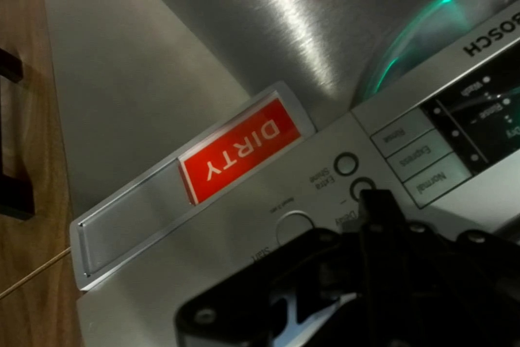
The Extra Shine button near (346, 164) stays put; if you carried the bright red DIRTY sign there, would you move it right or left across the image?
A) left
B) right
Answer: B)
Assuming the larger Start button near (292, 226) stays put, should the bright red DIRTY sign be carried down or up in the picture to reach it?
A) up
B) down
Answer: B)
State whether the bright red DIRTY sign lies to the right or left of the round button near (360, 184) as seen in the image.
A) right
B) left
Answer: B)
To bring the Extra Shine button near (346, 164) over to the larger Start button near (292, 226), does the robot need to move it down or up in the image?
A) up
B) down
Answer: B)
